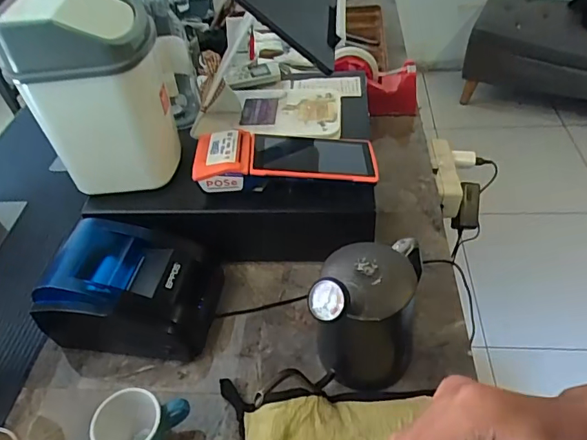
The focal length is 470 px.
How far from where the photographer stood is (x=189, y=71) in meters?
0.67

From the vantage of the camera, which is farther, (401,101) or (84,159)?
(401,101)

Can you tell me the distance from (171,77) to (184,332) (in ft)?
1.10

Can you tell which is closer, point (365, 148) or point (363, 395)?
point (363, 395)

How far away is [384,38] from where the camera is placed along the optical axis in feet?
3.45

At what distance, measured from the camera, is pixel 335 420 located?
0.46 metres

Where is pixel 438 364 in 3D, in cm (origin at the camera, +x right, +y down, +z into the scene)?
(15.7, 15.7, 51.1)

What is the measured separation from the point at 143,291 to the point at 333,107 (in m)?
0.35

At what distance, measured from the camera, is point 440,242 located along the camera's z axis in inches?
25.03

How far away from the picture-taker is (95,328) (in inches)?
20.02

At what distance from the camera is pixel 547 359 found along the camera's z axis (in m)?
1.48

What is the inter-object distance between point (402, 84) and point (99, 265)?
22.91 inches

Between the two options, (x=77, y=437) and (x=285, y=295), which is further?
(x=285, y=295)

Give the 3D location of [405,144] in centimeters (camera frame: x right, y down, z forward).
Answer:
(19.1, -12.9, 80.5)

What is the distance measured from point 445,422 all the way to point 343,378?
0.903 feet

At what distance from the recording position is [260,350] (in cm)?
54.2

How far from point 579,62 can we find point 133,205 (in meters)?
2.31

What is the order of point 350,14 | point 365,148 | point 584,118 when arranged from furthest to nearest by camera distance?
point 584,118 → point 350,14 → point 365,148

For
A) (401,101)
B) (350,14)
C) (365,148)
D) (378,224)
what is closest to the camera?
(365,148)

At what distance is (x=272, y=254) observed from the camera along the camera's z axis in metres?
0.62

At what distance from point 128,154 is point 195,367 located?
0.834 feet

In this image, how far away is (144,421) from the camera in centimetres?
47.9

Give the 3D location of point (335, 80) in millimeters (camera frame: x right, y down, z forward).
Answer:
(66, -220, 744)
